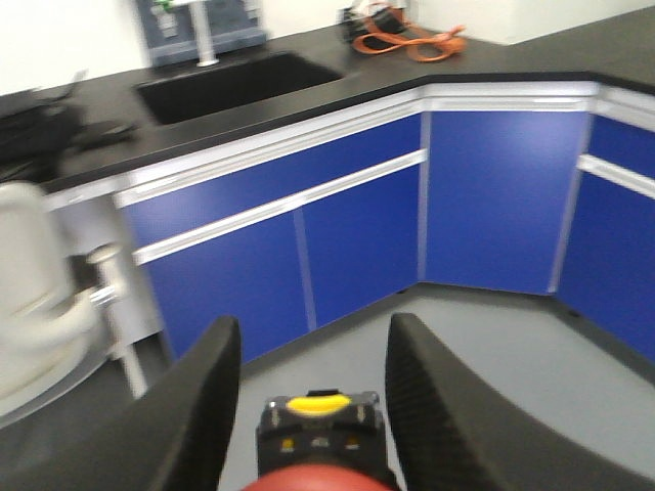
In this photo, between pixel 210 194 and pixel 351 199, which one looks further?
pixel 351 199

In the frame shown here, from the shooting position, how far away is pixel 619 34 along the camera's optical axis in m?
1.362

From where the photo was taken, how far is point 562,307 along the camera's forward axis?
1.577 meters

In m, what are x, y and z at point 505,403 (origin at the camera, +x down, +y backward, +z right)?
(0.029, -0.083, 0.031)

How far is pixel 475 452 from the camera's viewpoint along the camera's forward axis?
2.67 inches

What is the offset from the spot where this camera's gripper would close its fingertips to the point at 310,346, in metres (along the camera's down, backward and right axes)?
(0.350, -1.447, -0.015)

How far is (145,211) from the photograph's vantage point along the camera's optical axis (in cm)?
109.4

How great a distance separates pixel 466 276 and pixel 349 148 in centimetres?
60.2

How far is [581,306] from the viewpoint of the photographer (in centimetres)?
143.7

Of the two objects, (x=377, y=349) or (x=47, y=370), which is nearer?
(x=47, y=370)

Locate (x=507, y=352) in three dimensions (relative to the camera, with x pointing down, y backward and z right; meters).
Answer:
(0.369, -1.459, 0.549)

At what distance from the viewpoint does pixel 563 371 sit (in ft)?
4.528

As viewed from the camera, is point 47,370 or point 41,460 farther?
point 41,460

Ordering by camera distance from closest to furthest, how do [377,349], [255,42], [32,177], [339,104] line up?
[32,177] → [339,104] → [377,349] → [255,42]

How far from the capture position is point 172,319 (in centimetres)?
125.2

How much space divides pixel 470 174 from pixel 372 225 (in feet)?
0.990

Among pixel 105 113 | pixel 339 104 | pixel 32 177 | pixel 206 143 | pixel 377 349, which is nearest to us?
pixel 32 177

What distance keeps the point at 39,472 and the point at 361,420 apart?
0.064m

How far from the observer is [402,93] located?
1.278 metres

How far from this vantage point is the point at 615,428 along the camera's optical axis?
122.7 centimetres

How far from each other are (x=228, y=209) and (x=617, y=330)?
3.493ft

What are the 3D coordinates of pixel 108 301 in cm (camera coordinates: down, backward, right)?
(15.1, -98.7, -40.0)

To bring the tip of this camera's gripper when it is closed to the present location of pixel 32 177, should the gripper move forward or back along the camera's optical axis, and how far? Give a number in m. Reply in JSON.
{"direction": "forward", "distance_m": 0.832}

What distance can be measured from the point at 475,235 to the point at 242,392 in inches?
32.05

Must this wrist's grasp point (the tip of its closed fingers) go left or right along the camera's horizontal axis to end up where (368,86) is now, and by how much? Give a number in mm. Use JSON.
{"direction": "right", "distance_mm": 131}

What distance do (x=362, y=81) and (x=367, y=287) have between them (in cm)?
61.3

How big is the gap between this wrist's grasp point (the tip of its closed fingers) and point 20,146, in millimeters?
1002
